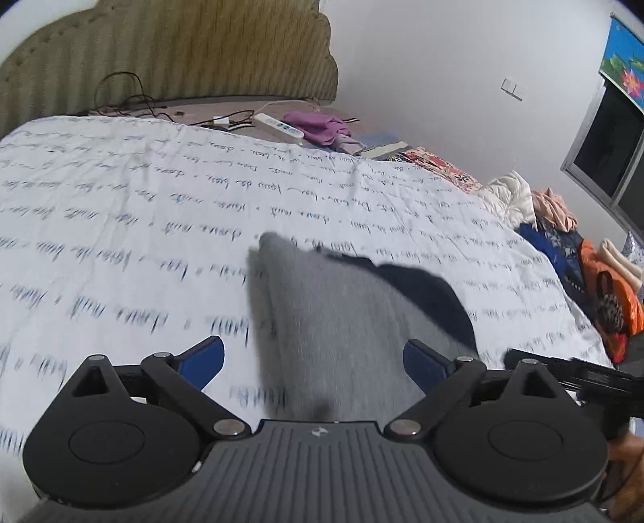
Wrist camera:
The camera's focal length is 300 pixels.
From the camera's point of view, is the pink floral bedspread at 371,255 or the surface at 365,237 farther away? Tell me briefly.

I don't see any pink floral bedspread in this image.

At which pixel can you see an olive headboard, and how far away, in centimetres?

181,52, 73.2cm

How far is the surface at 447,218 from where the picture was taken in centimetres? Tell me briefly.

The depth is 61.0cm.

